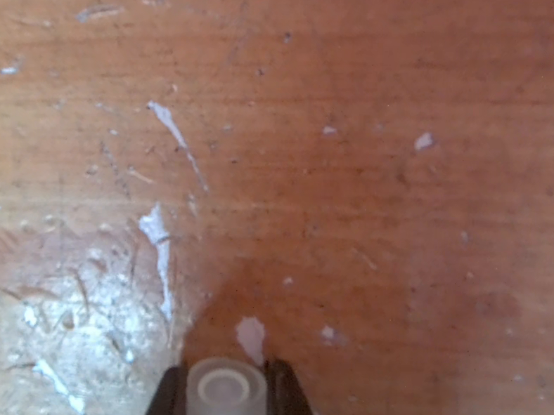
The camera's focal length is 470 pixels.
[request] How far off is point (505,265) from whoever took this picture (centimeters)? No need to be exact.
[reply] roughly 10 cm
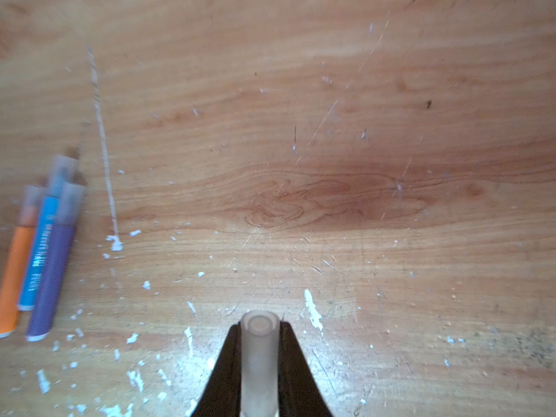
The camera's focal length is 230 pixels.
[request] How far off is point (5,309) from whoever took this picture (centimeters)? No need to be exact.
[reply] roughly 19 cm
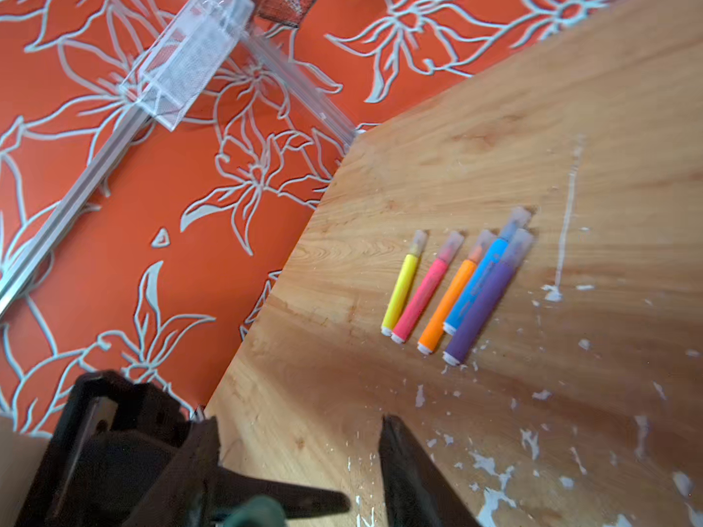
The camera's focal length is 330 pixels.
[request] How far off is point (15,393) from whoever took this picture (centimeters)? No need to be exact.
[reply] roughly 52 cm
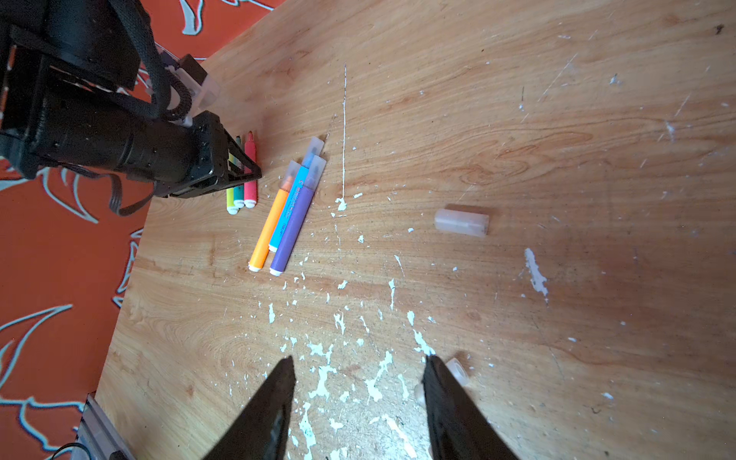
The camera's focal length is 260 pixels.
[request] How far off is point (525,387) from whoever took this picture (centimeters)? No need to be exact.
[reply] roughly 16 cm
